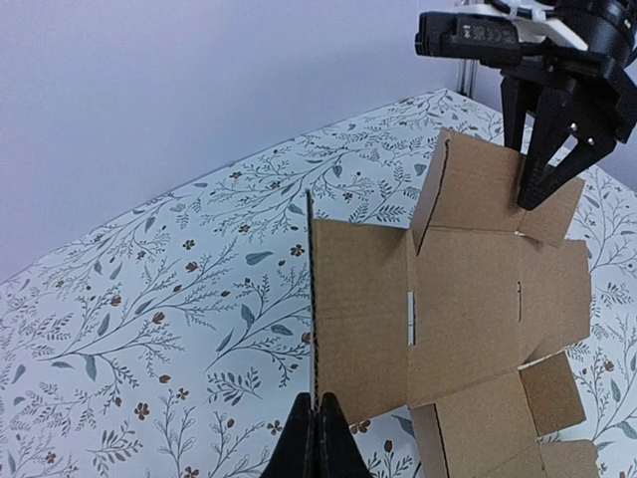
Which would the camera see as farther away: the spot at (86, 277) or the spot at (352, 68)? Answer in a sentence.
It's the spot at (352, 68).
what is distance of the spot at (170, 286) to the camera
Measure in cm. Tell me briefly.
36.3 cm or so.
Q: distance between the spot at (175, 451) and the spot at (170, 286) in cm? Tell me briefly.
18.8 cm
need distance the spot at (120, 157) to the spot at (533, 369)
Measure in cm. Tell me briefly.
53.9 cm or so.
